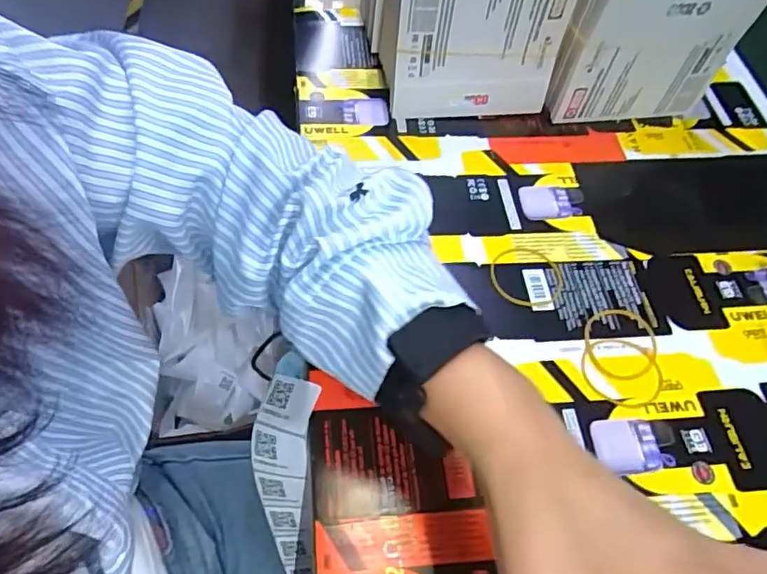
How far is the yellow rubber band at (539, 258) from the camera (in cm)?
37.6
